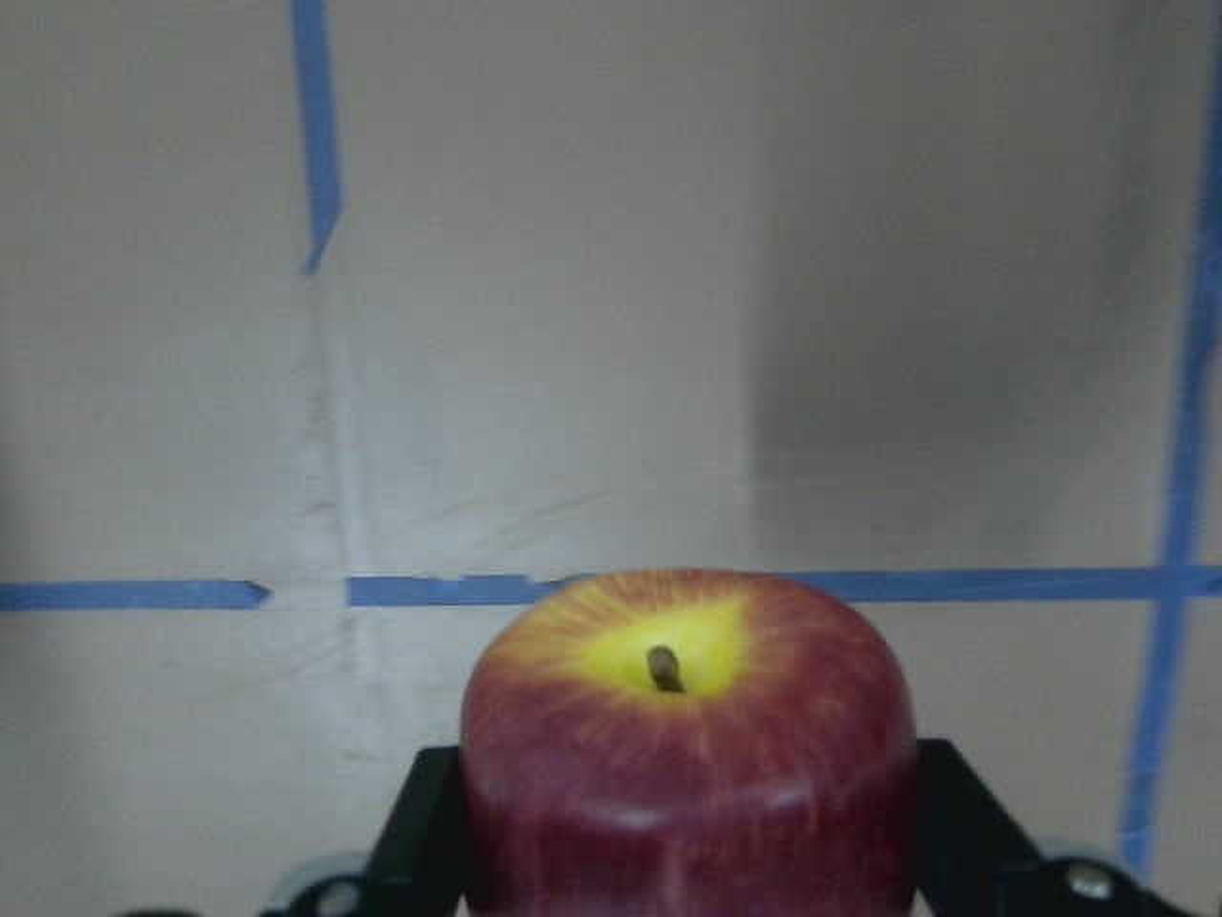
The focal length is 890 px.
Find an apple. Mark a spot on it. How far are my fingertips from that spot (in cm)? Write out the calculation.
Where the fingertips would meet: at (680, 781), depth ~ 16.0 cm
Apple: at (690, 740), depth ~ 12.2 cm
Ahead = object depth - fingertip depth = 12.2 - 16.0 = -3.8 cm
Right of the fingertips ~ -0.2 cm
Down from the fingertips ~ -1.9 cm
Total distance = sqrt(ahead**2 + right**2 + down**2) = sqrt((-3.8)**2 + (-0.2)**2 + (-1.9)**2) = 4.3 cm
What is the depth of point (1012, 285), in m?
0.238
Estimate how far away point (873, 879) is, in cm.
12.5
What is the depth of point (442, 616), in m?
0.276
